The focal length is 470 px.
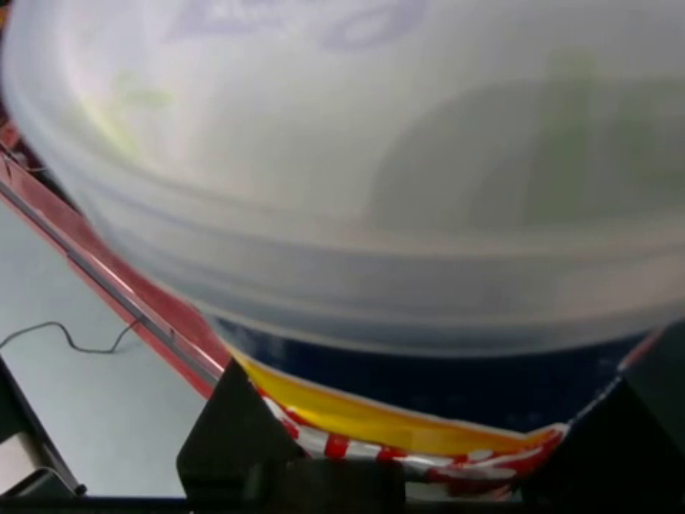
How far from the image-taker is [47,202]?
475 millimetres

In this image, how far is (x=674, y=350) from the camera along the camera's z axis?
28.6 cm

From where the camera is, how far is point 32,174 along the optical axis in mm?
494

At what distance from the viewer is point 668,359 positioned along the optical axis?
28.3 cm

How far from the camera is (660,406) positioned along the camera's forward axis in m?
0.268
